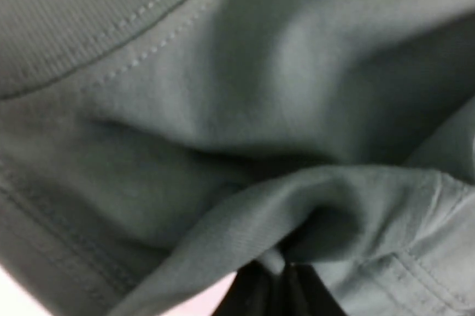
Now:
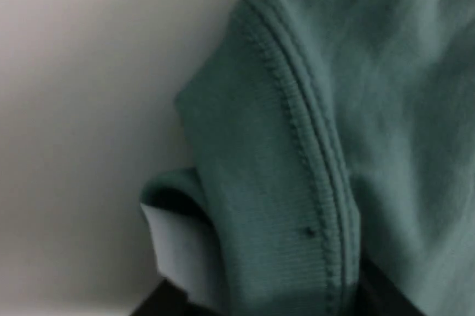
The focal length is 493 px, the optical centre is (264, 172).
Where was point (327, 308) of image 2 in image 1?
moved
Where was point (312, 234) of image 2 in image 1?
moved
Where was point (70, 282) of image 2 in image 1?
out of view
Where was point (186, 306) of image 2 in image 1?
on the gripper
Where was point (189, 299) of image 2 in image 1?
on the gripper
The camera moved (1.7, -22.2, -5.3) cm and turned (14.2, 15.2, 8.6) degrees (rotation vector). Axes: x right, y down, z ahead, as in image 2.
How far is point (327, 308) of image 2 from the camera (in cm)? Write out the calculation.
Same point in image 1: it moved, so can't triangulate
Estimated depth ~ 9.3 cm
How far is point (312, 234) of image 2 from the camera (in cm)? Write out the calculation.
Same point in image 1: it moved, so can't triangulate
Estimated depth ~ 9.2 cm
